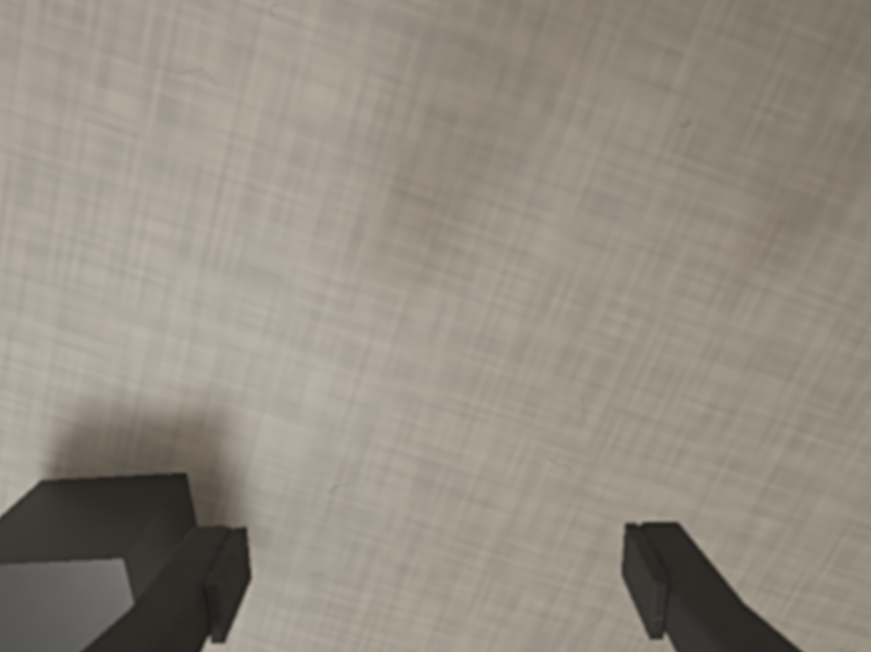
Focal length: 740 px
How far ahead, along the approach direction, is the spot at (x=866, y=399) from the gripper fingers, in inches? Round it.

3

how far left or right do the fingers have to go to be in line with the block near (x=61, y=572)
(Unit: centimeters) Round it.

9 left

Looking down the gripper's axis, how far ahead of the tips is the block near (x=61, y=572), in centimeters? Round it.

4

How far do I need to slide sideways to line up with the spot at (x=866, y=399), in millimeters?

117 right

